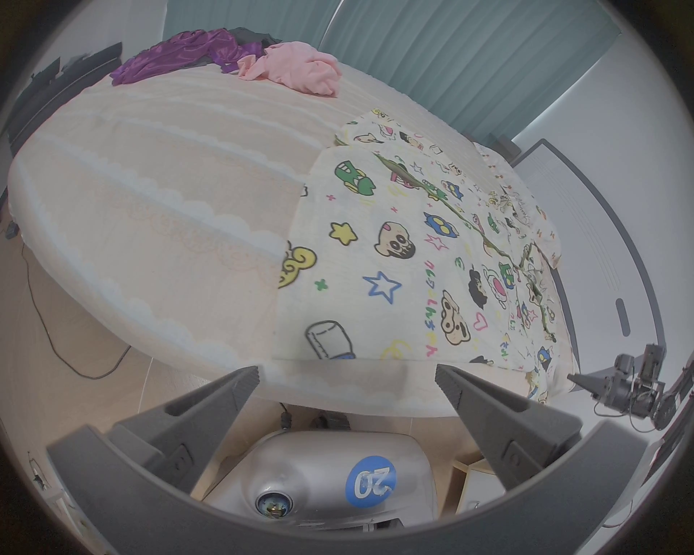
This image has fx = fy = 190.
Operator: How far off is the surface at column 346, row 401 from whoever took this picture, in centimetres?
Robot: 11.4
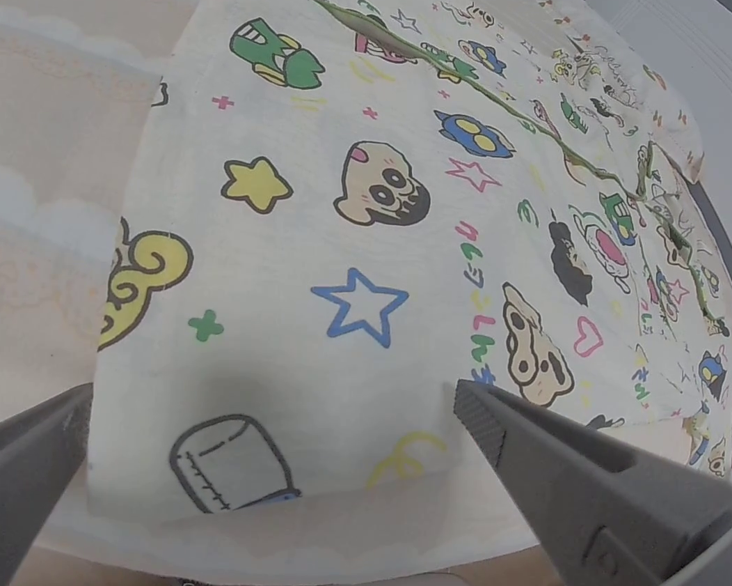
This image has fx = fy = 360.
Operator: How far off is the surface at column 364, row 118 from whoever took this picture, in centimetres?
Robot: 14.9
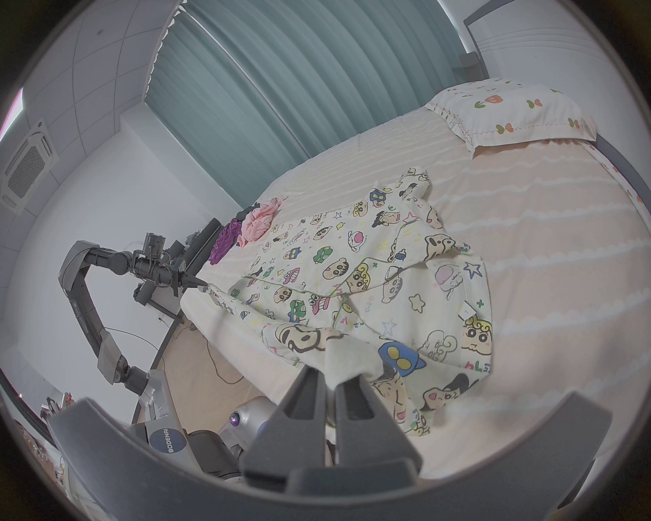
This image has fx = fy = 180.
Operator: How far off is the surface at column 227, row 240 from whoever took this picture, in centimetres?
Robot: 92.7
